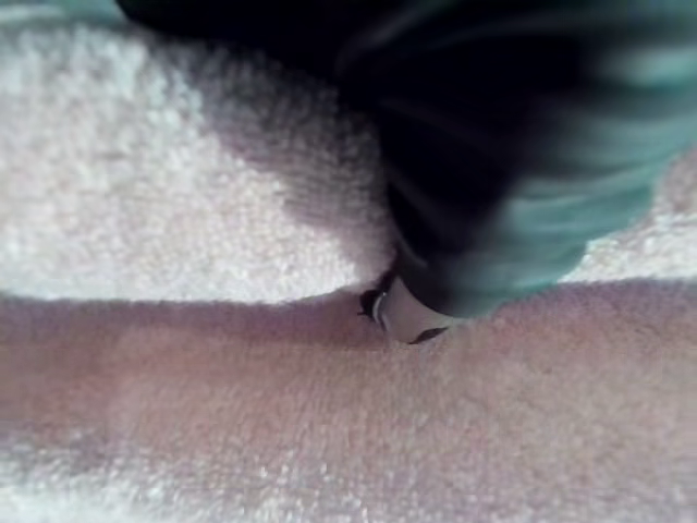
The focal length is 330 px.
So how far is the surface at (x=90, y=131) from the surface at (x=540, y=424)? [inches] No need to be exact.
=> Looks like 6 inches.
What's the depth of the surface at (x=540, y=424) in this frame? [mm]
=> I'd estimate 103 millimeters.
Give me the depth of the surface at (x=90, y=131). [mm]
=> That's 71 millimeters.
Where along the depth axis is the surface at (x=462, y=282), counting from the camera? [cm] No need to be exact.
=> It's about 8 centimeters away.
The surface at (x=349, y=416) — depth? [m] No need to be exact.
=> The surface at (x=349, y=416) sits about 0.11 meters away.
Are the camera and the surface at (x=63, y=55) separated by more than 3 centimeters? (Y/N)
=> Y.
